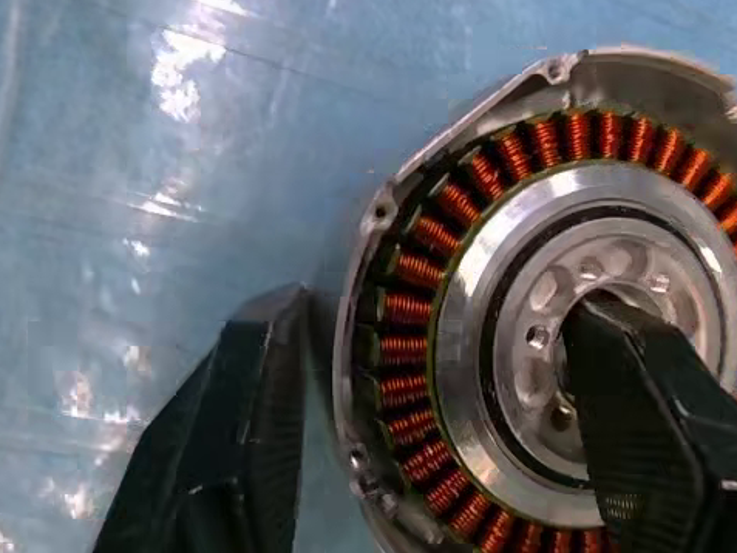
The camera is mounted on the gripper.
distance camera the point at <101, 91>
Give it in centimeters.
about 10.3 centimeters
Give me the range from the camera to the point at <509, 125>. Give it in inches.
about 3.8 inches
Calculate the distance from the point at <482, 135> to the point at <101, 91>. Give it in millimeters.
about 65 millimeters
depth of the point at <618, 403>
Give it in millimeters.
about 79 millimeters
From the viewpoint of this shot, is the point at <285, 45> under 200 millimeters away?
yes
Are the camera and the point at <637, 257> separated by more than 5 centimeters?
yes
